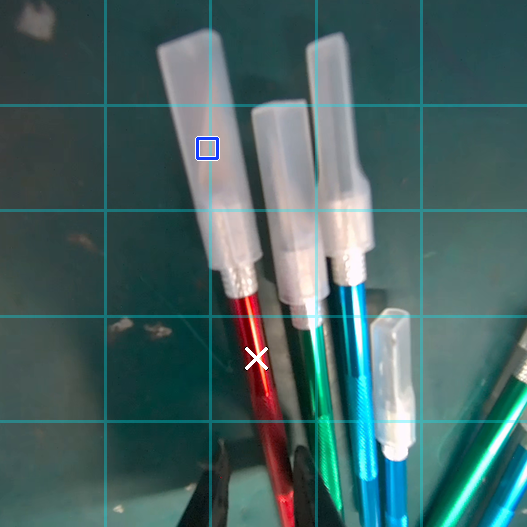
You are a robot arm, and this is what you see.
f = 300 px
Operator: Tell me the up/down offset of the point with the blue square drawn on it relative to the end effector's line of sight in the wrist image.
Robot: up by 8.1cm
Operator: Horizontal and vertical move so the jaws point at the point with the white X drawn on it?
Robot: left by 0.1cm, up by 3.4cm
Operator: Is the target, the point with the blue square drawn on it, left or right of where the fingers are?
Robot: left
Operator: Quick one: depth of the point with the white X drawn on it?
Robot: approximately 8.0cm
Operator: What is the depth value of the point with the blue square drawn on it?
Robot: approximately 6.5cm
